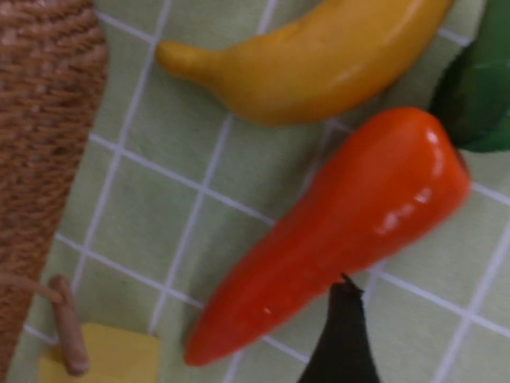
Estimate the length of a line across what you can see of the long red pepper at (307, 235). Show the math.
True size ≈ 10.3 cm
Edges: (208, 302), (449, 141)
Apparent size = √((449 - 208)² + (302 - 141)²) = 290 px
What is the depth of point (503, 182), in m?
0.181
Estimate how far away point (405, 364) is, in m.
0.191
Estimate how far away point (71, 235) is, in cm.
21.3
